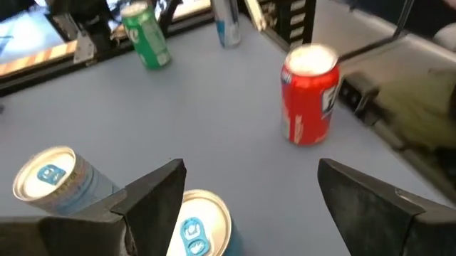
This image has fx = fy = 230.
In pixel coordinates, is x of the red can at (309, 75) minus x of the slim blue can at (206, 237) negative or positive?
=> positive
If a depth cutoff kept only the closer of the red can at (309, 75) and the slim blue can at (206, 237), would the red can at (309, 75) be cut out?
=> yes
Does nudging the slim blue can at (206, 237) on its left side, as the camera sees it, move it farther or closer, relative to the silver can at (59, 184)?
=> farther
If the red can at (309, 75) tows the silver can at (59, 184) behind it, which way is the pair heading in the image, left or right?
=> right
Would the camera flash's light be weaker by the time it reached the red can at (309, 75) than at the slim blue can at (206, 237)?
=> yes
